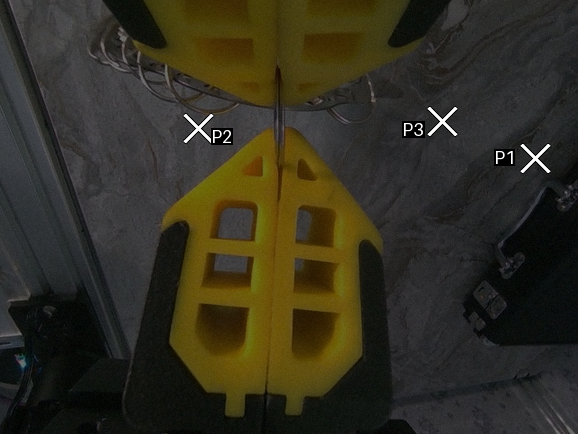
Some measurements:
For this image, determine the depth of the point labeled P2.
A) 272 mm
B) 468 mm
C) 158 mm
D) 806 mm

A

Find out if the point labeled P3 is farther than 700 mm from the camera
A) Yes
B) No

B

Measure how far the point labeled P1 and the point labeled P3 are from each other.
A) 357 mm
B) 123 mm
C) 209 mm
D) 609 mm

B

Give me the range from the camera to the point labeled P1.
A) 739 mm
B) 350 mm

B

